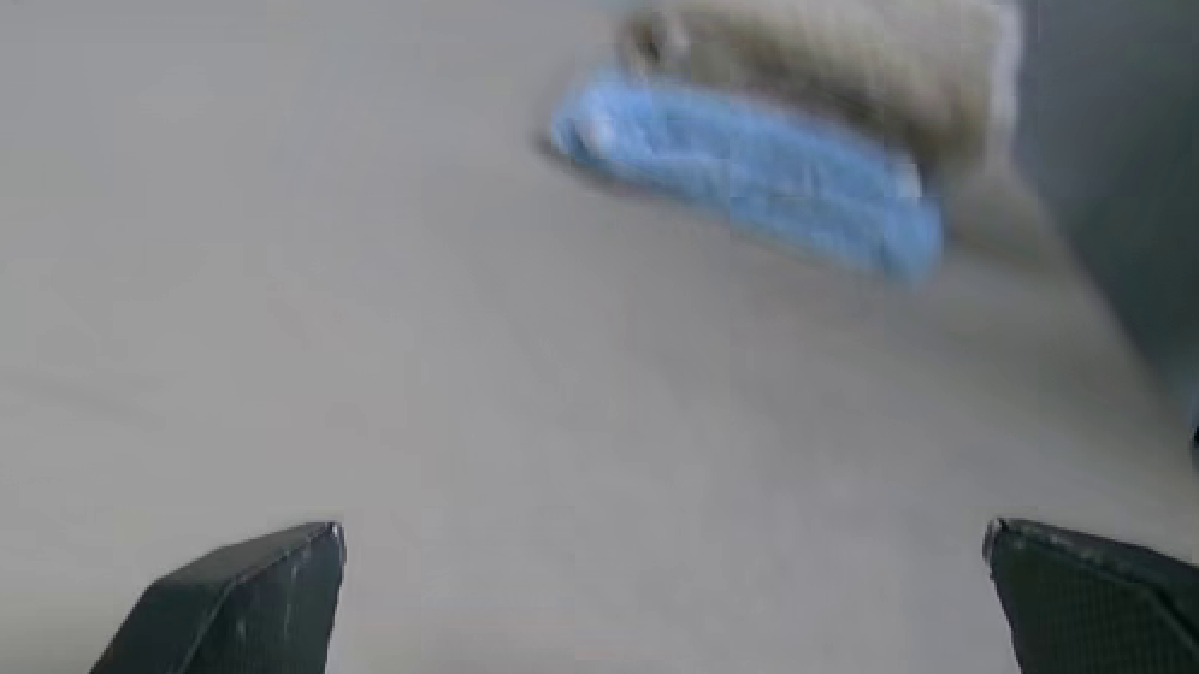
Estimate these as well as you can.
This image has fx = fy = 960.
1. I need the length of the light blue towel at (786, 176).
15.2cm
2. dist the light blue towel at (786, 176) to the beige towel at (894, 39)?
6.0cm
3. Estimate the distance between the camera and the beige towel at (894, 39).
33.9cm
